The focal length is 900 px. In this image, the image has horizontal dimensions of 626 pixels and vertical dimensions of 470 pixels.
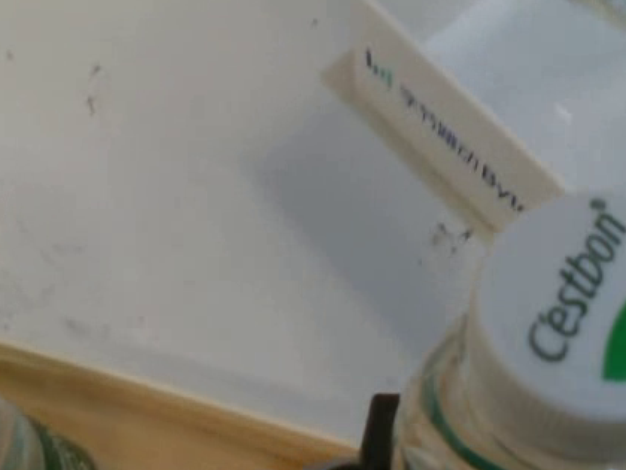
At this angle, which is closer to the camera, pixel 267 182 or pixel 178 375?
pixel 178 375

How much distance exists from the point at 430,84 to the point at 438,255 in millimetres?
84

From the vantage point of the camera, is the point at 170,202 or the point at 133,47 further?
the point at 133,47

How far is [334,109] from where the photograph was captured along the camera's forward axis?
454 millimetres

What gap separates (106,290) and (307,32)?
0.17 m

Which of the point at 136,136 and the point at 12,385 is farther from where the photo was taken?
the point at 136,136

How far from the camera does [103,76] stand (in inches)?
18.64

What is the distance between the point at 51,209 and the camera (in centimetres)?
44.7

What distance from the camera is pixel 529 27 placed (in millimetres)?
458

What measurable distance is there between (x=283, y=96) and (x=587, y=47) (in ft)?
0.50

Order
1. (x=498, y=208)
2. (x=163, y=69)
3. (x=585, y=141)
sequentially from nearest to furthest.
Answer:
(x=498, y=208) → (x=585, y=141) → (x=163, y=69)

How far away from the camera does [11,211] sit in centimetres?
44.9

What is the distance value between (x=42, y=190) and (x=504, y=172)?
0.741 feet

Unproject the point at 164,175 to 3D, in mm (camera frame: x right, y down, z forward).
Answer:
(-73, -29, 448)

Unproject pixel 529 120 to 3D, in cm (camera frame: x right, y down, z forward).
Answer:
(10.6, -5.6, 43.9)

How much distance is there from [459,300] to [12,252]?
0.21 metres

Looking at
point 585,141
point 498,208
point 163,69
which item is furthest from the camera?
point 163,69

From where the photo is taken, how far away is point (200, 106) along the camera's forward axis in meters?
0.46

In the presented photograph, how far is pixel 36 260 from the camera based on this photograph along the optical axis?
0.44 m

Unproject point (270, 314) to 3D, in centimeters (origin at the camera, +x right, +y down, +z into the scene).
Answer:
(-2.0, 3.7, 41.5)

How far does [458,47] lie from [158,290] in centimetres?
19.2

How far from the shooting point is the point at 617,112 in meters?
0.44

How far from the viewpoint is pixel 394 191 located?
1.423 feet
